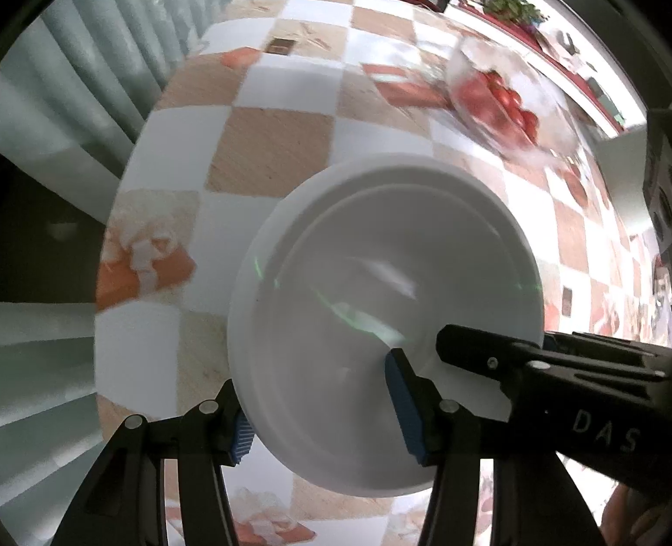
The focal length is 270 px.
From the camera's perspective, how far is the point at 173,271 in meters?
0.12

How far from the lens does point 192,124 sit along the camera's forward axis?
0.13 meters

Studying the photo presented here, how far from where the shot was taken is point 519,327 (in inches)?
4.38

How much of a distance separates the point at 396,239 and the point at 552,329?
0.533 ft

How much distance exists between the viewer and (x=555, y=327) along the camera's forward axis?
0.519 ft

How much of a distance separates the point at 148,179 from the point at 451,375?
20.2 cm

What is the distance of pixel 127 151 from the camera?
41.8cm

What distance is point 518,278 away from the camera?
0.11 metres

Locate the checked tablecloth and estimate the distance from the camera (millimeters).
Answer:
(265,143), 136 millimeters

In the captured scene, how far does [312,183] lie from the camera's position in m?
0.09

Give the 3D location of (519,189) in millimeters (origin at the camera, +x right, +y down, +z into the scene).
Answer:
(145, -68, 167)

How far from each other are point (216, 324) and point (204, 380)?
0.03 metres

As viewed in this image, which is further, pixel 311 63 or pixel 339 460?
pixel 311 63

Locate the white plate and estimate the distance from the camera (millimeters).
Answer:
[378, 321], 121 millimeters

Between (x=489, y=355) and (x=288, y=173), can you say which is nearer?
(x=489, y=355)

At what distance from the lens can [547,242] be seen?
0.545ft

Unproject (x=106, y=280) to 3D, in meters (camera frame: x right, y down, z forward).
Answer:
(-0.130, 0.002, 0.110)

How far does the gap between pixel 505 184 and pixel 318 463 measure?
21.1cm
